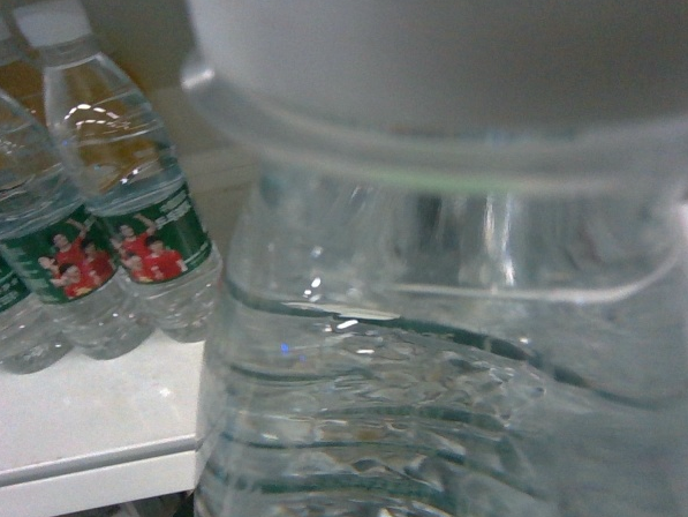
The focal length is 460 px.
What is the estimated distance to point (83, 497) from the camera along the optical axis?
11.14 inches

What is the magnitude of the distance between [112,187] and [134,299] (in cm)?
10.3

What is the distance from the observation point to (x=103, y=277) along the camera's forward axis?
12.54 inches

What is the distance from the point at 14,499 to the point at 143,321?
13.3 cm

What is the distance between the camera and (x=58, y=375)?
34.5 centimetres

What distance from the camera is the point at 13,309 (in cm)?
32.2

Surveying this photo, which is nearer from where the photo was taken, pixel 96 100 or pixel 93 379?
pixel 96 100

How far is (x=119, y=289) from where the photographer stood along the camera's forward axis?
33.2 cm

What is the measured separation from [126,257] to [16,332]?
112 millimetres

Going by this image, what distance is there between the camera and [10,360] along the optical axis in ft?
1.128

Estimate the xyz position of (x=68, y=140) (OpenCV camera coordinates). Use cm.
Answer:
(-15.7, -6.7, 26.6)

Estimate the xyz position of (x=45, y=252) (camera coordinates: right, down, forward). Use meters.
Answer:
(-0.185, -0.004, 0.288)

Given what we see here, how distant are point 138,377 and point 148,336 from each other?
0.041 m

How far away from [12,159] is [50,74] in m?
0.055

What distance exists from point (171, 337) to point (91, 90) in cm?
18.3

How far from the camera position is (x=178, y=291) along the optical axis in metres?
0.320

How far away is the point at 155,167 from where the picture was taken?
11.05 inches

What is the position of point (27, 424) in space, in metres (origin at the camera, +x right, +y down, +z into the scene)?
(-0.215, 0.113, 0.312)

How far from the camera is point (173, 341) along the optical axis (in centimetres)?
35.6
